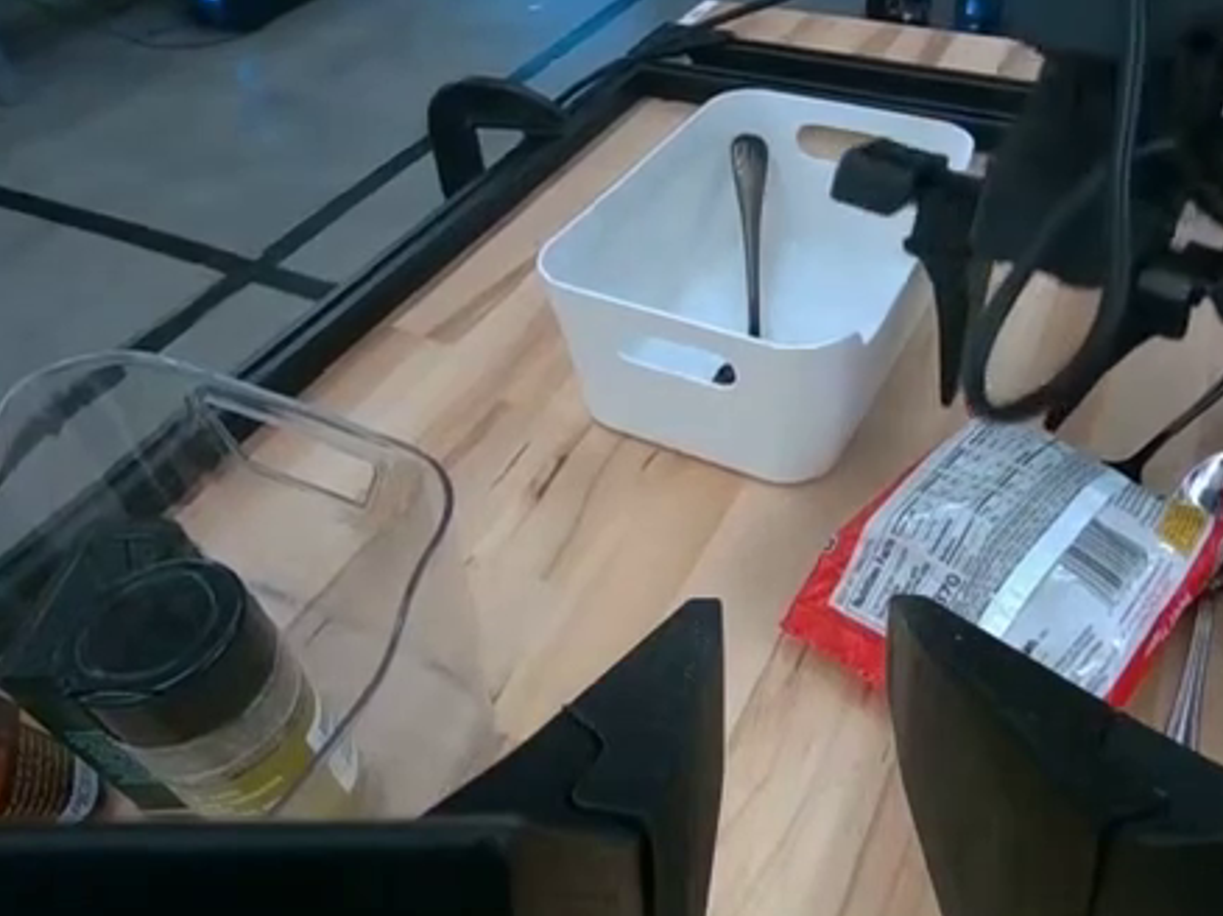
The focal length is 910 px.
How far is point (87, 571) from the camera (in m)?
0.256
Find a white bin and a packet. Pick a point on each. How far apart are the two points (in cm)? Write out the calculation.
White bin: pixel (638, 266), depth: about 43.9 cm
Packet: pixel (1012, 532), depth: about 30.5 cm
Offset in the image plane: about 18.5 cm
Depth offset = 43.9 - 30.5 = 13.4 cm
Total distance = sqrt(offset in the image plane^2 + depth offset^2) = sqrt(18.5^2 + 13.4^2) = 22.8 cm
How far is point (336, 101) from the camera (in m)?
2.761
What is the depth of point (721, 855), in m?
0.285
